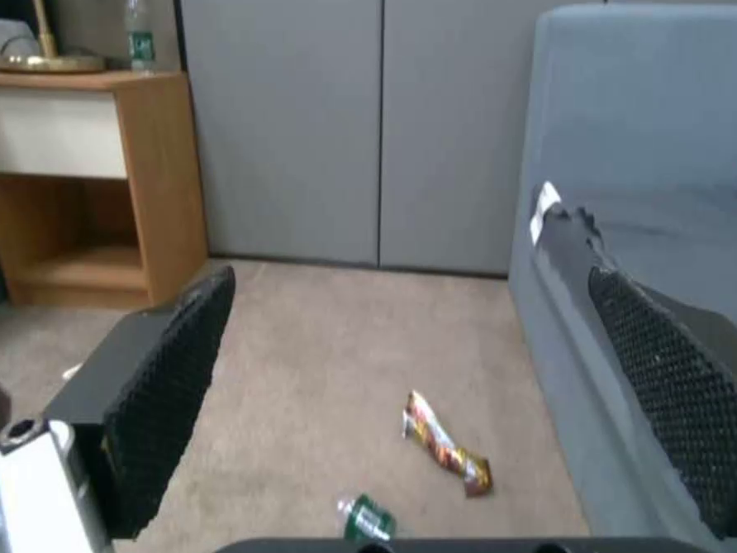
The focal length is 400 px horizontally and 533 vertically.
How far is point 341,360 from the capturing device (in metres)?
0.917

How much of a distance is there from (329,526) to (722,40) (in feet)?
3.454

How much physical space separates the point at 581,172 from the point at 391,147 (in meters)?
0.508

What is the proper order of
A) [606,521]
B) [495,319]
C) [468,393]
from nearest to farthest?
[606,521], [468,393], [495,319]

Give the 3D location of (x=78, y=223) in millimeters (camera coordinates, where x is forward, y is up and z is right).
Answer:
(1300, 127, -929)

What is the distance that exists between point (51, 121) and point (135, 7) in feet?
0.975

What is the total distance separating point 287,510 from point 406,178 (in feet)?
2.626

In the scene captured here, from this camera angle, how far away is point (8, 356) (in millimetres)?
923

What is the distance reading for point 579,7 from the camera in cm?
88.3

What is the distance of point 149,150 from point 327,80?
0.480 metres

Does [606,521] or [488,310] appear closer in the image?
[606,521]

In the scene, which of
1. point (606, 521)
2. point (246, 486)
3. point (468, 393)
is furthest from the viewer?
point (468, 393)

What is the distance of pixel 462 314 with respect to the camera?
43.07 inches

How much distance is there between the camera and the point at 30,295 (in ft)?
3.624

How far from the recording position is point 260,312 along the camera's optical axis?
1076 millimetres

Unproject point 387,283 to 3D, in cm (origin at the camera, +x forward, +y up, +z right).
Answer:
(123.4, -1.7, 5.8)

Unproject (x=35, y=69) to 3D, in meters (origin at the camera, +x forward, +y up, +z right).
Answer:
(0.923, 0.352, -0.755)

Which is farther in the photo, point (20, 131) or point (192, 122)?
point (192, 122)

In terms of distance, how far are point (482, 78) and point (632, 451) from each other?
0.841 m

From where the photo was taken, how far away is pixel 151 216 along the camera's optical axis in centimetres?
102.6

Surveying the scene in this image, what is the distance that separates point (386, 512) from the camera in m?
0.562

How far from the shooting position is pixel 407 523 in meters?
0.599
